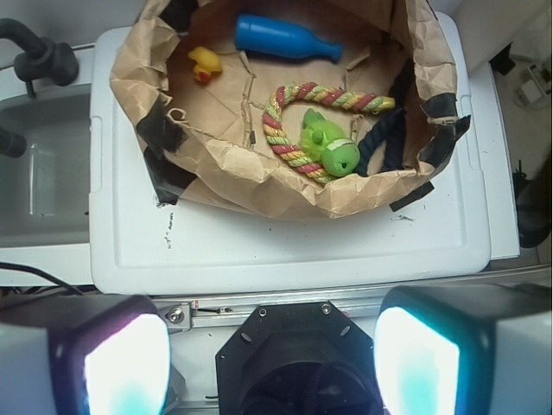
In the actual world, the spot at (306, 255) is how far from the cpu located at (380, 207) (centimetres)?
cpu not visible

